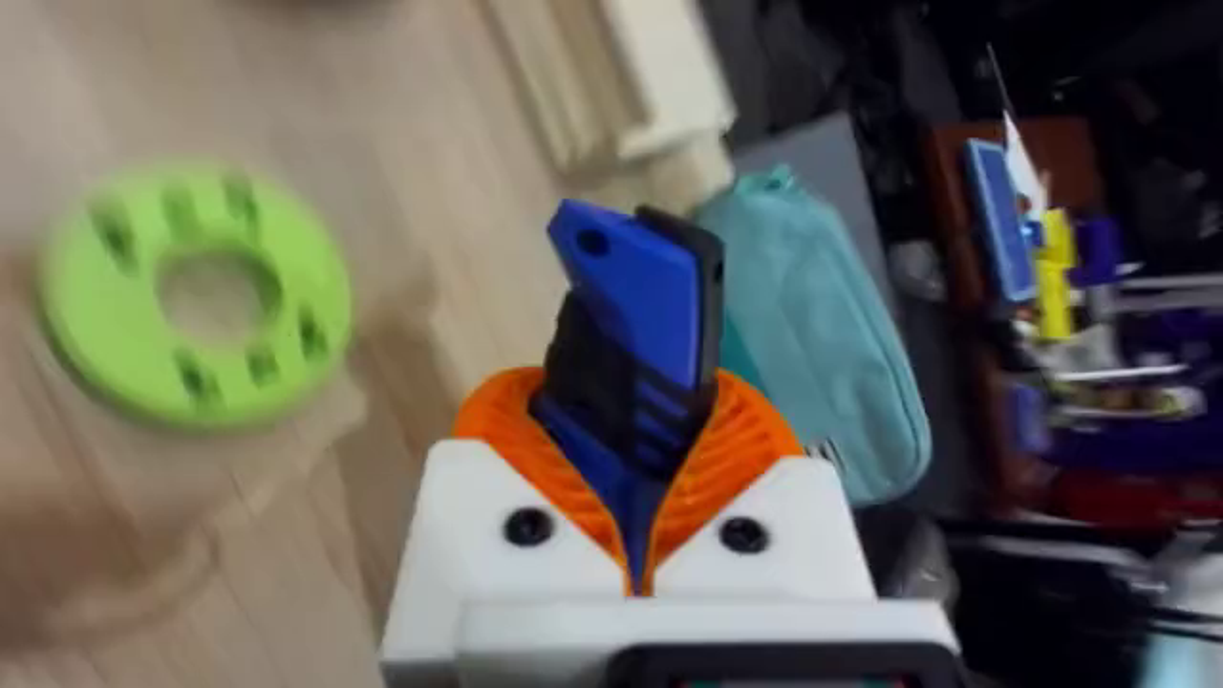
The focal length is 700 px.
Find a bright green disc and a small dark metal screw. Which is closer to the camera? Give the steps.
Bright green disc: pixel (176, 213), depth ≈ 22.2 cm
Small dark metal screw: pixel (528, 524), depth ≈ 14.2 cm
Compare the depths: 14.2 < 22.2
Answer: small dark metal screw
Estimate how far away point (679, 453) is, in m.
0.173
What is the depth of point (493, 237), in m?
0.336
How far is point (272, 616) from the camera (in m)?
0.236
